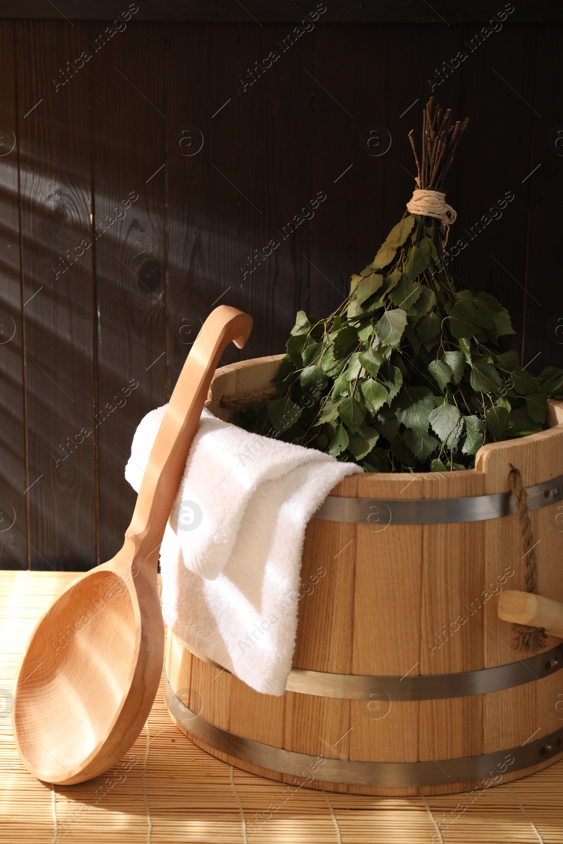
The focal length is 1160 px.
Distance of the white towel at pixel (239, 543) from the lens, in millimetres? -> 845 mm
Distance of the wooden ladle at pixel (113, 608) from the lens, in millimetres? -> 912 mm
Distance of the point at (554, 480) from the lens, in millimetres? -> 879 mm
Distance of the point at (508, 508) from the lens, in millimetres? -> 854 mm
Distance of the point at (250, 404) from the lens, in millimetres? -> 1047 mm
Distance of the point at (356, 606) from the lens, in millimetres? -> 844 mm
